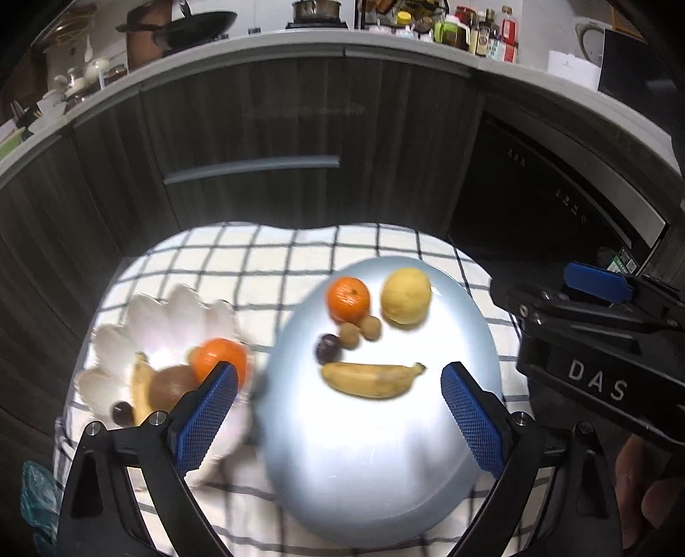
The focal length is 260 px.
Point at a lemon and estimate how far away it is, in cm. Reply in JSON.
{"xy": [406, 301], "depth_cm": 25.1}
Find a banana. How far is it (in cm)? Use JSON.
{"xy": [370, 379], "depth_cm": 21.8}
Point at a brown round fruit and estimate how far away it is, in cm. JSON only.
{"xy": [174, 386], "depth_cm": 17.5}
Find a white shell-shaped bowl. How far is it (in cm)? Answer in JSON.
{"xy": [159, 309], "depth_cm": 23.4}
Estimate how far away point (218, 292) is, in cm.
31.0
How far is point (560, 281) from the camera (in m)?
0.383
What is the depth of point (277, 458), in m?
0.180
